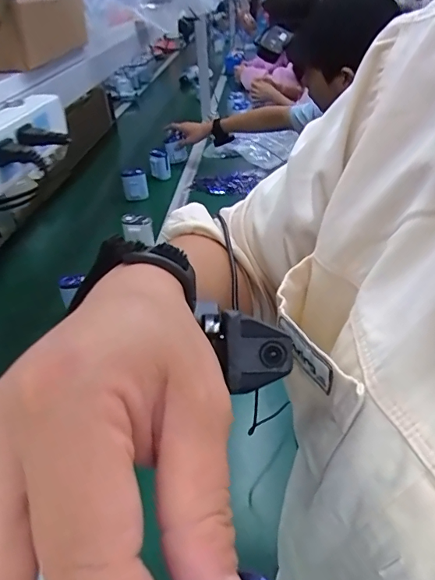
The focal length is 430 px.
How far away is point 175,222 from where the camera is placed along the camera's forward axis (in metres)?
0.32

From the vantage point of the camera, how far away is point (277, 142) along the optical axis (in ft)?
5.01

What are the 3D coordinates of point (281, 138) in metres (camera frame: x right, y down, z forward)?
(0.229, -0.540, 1.546)

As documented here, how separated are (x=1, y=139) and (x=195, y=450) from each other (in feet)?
1.16

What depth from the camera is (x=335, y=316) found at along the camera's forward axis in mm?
236

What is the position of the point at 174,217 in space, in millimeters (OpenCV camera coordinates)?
(-33, -54, 328)

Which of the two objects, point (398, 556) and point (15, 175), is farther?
point (15, 175)

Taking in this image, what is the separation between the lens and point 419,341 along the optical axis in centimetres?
15.6

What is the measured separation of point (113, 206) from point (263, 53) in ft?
2.00

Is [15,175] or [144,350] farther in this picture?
[15,175]

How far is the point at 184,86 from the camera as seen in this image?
2451 mm

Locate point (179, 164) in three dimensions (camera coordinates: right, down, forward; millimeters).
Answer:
(-126, -419, 1445)

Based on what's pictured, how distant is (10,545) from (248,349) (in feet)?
0.35

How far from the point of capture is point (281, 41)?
0.91 m

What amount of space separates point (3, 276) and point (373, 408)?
109.0 cm

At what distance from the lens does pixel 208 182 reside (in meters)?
1.32

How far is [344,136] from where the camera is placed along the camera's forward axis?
231mm

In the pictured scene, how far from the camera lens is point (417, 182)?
18.6 centimetres

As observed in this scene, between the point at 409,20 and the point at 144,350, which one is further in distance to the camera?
the point at 409,20

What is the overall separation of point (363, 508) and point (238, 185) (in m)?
1.21

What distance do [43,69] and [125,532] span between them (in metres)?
0.54

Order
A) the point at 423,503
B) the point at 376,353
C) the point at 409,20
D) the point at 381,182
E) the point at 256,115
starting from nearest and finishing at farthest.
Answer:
1. the point at 423,503
2. the point at 376,353
3. the point at 381,182
4. the point at 409,20
5. the point at 256,115

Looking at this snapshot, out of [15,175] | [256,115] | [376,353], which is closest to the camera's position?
[376,353]
